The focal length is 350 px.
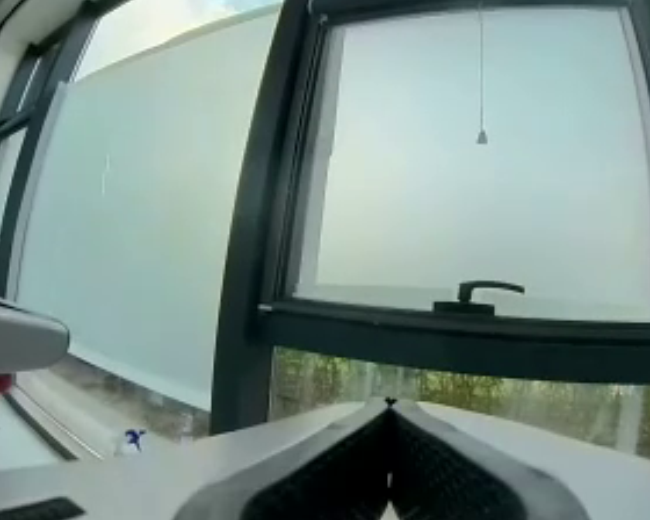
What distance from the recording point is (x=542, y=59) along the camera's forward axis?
63.0 cm

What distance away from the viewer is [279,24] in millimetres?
826

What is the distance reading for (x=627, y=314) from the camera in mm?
507

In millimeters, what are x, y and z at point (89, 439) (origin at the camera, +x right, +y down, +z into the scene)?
(-965, 724, 1260)

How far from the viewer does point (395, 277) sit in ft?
2.352

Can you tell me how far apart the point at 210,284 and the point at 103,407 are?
0.904 metres

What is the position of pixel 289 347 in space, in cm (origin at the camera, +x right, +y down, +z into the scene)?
(-7.7, 18.3, 74.0)

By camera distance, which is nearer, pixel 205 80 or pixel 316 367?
pixel 316 367

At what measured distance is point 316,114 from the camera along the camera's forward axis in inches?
32.81

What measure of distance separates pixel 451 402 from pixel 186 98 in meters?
1.173

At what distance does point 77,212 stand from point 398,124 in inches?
52.24

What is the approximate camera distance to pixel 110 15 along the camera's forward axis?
64.65 inches

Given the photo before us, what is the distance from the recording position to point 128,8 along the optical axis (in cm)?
154.3

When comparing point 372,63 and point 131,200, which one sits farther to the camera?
point 131,200

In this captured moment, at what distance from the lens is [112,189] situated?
4.015 ft

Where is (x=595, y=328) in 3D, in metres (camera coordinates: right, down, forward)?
(0.450, 0.126, 0.485)

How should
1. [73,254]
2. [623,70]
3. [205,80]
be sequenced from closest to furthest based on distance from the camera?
[623,70], [205,80], [73,254]

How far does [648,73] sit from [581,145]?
0.219 m

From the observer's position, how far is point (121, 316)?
3.644 feet

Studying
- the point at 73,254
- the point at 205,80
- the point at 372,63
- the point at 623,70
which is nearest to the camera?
the point at 623,70

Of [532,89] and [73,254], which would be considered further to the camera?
[73,254]

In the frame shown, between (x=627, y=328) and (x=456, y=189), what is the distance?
1.394ft

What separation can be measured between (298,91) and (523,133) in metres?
0.534
